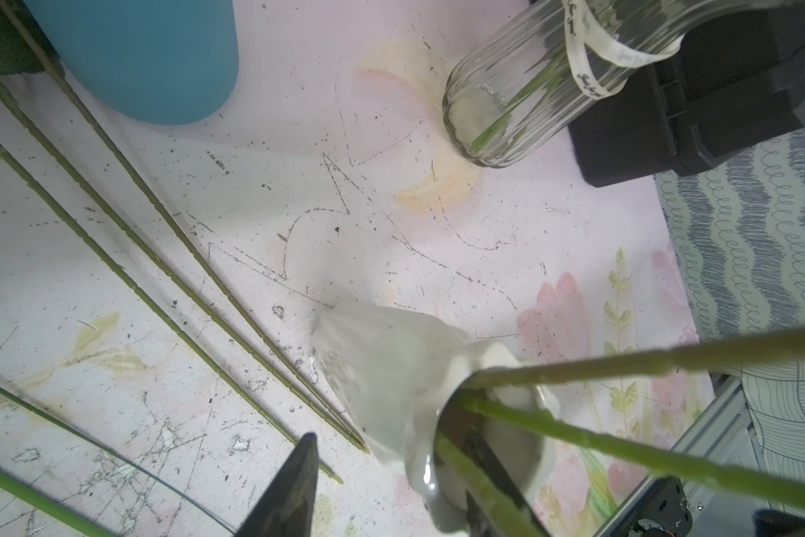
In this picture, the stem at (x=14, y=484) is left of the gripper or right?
left

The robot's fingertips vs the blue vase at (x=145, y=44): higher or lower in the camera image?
lower

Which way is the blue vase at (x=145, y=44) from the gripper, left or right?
left

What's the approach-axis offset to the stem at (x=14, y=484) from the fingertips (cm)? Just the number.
4.7

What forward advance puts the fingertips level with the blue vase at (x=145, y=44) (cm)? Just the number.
12.0

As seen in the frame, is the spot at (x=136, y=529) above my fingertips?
no

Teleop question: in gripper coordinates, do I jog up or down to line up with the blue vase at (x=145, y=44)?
up

